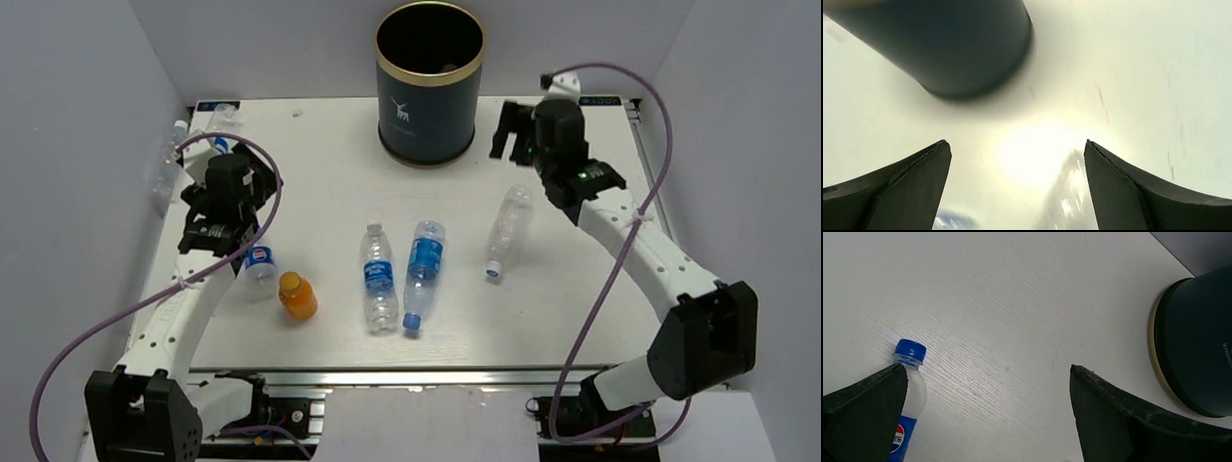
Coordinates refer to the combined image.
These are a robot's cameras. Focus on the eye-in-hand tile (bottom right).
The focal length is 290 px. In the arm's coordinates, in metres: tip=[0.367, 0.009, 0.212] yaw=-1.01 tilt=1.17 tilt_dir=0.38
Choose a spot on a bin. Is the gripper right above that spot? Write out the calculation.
Bin: pixel (1206, 350)
Where the gripper would land: (928, 391)
Offset right in the picture ≈ 0.347 m
Offset up in the picture ≈ 0.060 m
Picture right, in the arm's axes = (cos(yaw), sin(yaw)) = (cos(-1.01), sin(-1.01)) = (0.532, -0.847)
Picture up, in the arm's axes = (-sin(yaw), cos(yaw)) = (0.847, 0.532)
Move = offset right · picture right + offset up · picture up = 0.347 · (0.532, -0.847) + 0.060 · (0.847, 0.532) = (0.235, -0.262) m
Goal = tip + move = (0.367, 0.009) + (0.235, -0.262) = (0.602, -0.253) m
Distance to move = √(0.235² + (-0.262)²) = 0.352 m
Lined up (within 0.02 m)? 0.352 ≥ 0.02, so no
